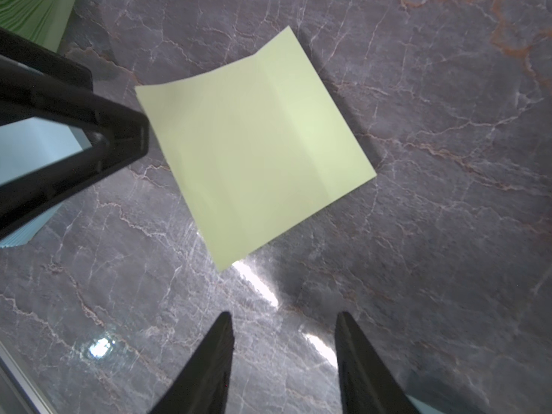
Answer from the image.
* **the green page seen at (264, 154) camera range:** 5.1 inches.
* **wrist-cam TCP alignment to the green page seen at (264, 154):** 0.4 inches to the left; 1.7 inches up.
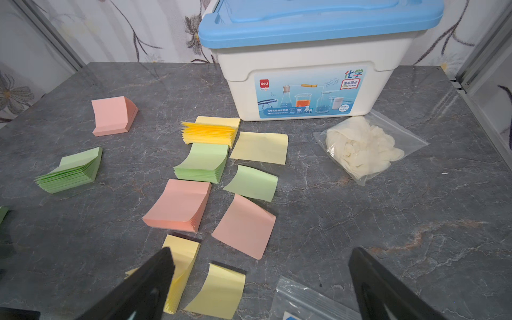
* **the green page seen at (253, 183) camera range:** 12.3 inches.
